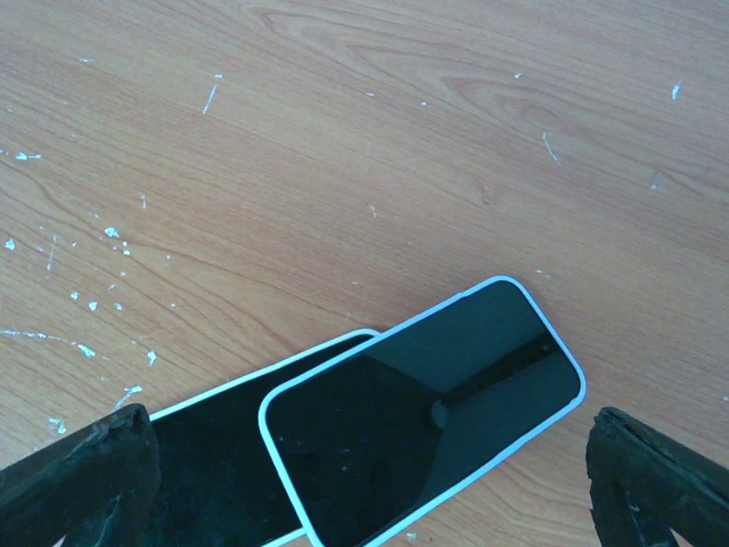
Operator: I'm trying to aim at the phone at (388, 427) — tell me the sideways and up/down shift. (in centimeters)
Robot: 0.8 cm right, 7.9 cm down.
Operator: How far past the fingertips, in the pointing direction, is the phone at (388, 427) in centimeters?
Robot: Roughly 7.2 cm.
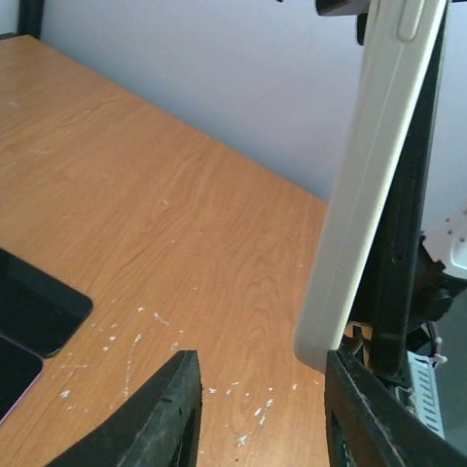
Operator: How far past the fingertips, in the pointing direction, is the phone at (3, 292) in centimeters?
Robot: Roughly 21.2 cm.
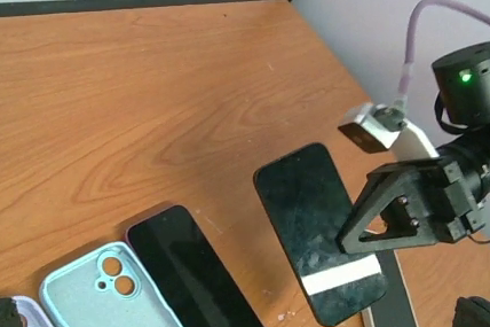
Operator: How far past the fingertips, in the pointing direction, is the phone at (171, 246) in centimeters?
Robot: Roughly 24.1 cm.
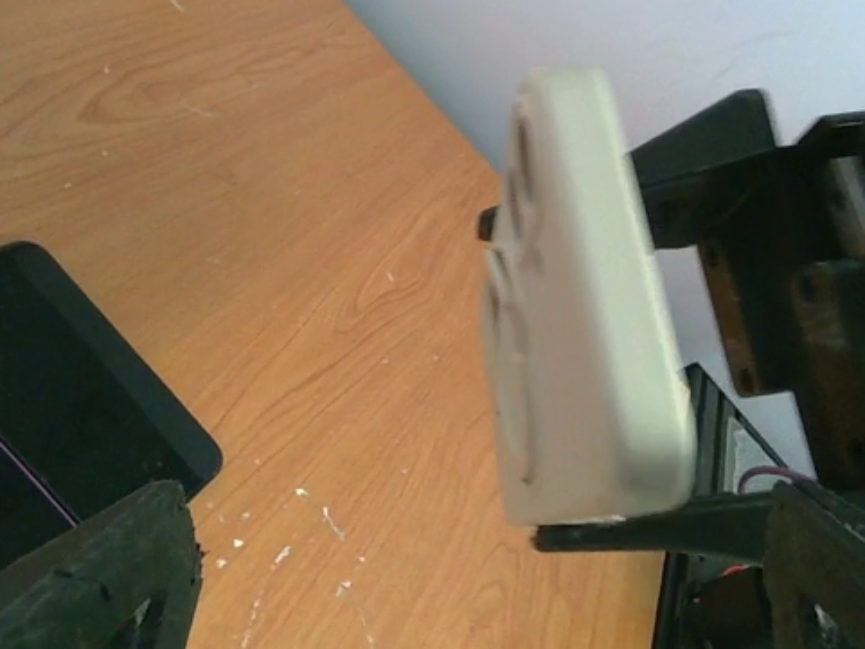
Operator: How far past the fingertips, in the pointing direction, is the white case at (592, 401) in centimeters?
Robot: Roughly 1.8 cm.
